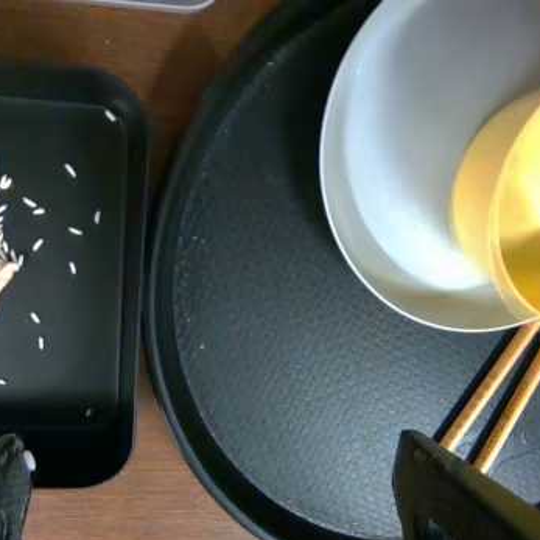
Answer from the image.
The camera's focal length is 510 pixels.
[request] Is the robot's tool lined up with the round black tray at <299, 372>, allowing 2 in of error? Answer in JSON.
[reply] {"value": false}
[request] fingertips to the round black tray at <299, 372>, forward component along the tool axis only (inches)? Answer in JSON.
[reply] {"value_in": 6.3}
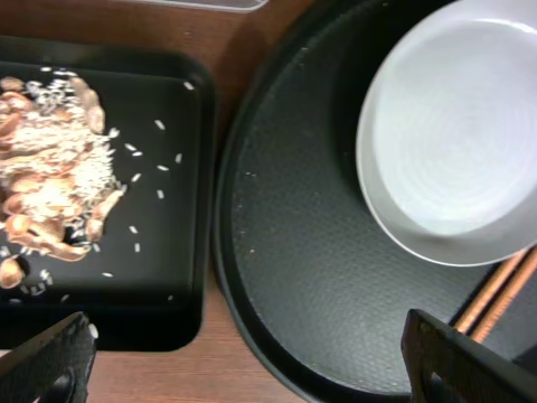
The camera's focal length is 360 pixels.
[request] fingertips to the round black tray at <323, 284>, forward component along the tool axis only (inches)? Answer in JSON.
[reply] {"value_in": 6.2}
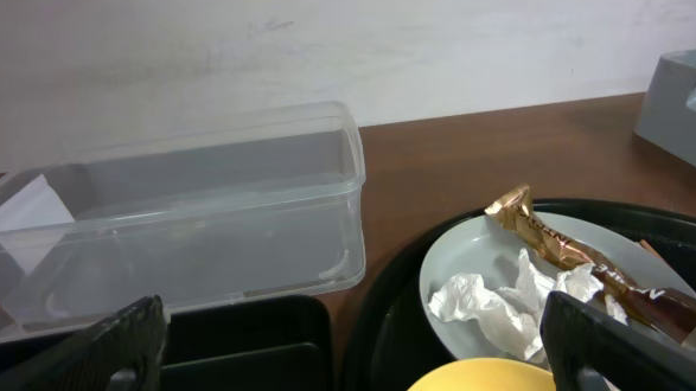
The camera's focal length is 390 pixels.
[request] fingertips to the round black tray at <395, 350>, forward component along the tool axis only (inches)? Answer in JSON.
[reply] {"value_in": 4.7}
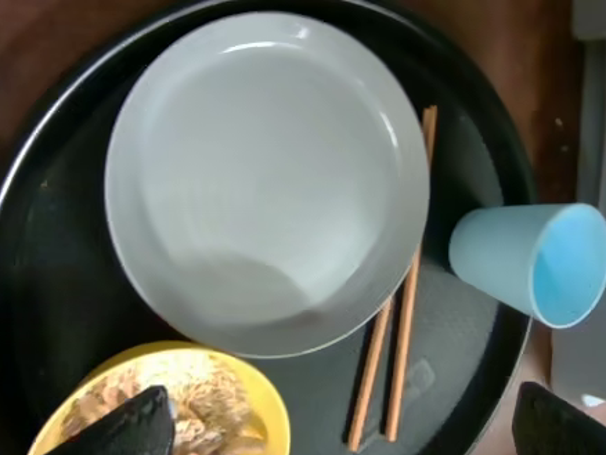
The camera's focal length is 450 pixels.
[request] fingertips to the round black tray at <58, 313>, forward component along the tool axis only (inches)? Answer in JSON.
[reply] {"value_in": 4.5}
